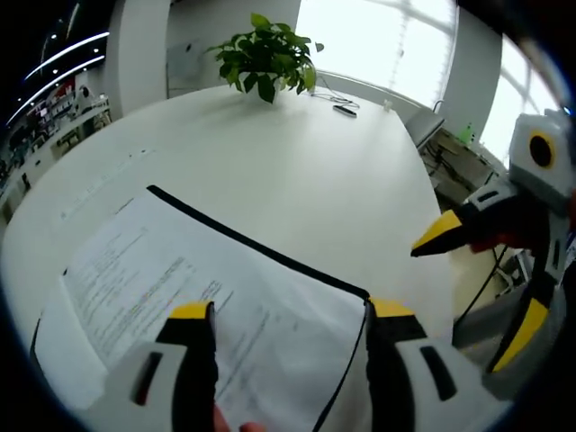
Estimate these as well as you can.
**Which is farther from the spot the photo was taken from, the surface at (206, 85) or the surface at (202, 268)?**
surface at (206, 85)

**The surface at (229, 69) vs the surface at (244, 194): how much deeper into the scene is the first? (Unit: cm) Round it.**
25

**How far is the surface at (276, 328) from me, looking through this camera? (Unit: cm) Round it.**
12

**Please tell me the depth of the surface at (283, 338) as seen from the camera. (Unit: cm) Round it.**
12

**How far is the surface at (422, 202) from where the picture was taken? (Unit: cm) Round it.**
30

